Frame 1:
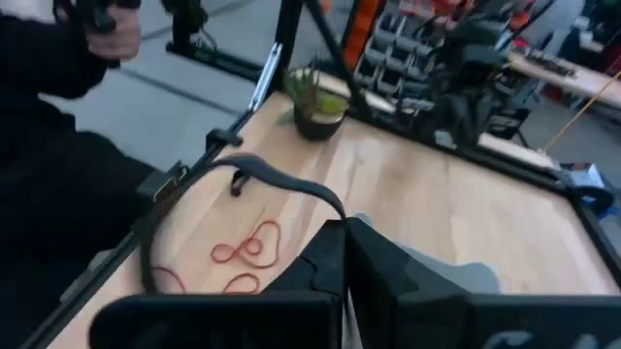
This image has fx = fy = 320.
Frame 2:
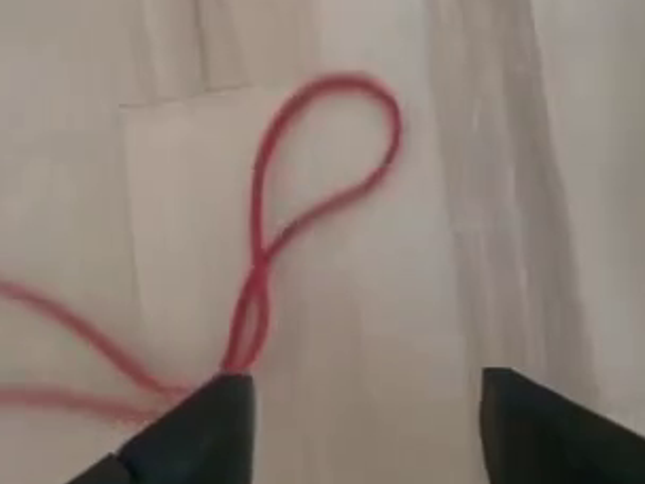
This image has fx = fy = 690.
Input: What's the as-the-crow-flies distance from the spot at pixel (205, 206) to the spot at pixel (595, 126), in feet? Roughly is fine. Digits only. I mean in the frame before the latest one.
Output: 15
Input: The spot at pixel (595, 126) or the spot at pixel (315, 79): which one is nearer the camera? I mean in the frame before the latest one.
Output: spot at pixel (315, 79)
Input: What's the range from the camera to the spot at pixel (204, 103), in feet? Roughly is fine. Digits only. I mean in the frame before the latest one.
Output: 7
